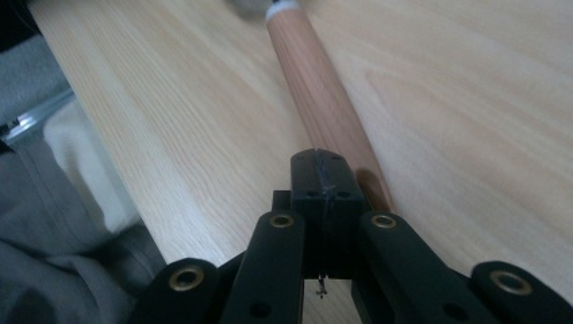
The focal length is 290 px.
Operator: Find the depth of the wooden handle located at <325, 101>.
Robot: ~4.6 inches
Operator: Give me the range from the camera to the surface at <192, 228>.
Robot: ~4.9 inches
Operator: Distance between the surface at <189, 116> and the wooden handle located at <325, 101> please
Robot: ~2.9 inches
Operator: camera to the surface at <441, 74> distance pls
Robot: ~5.4 inches
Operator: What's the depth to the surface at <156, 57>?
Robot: ~7.0 inches
